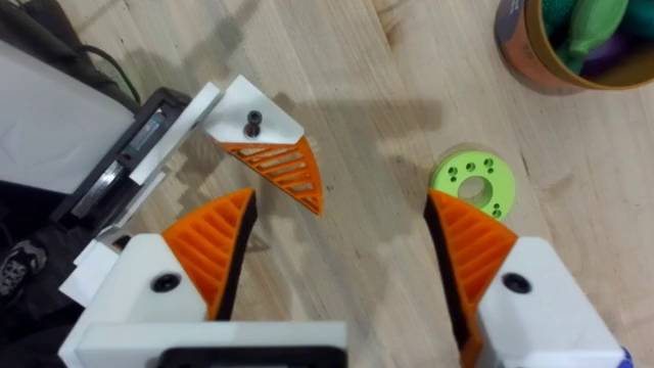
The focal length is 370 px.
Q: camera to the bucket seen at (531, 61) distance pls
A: That's 32.5 cm.
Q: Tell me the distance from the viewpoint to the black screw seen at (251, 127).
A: About 22.2 cm.
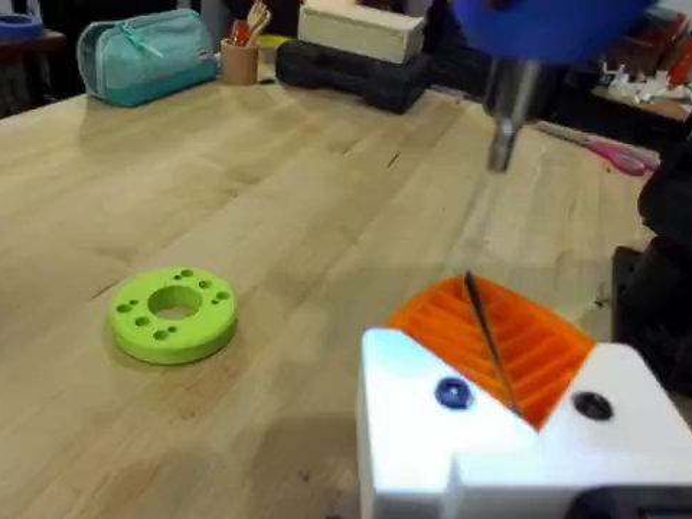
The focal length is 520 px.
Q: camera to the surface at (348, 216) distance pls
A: That's 53.8 cm.
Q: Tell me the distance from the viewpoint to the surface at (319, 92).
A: About 83.5 cm.
